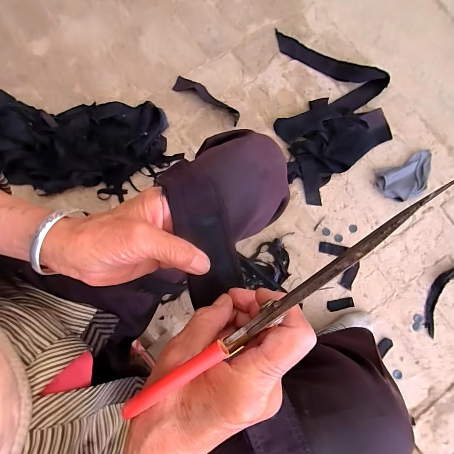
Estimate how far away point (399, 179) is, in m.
0.757
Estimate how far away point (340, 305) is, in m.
0.727
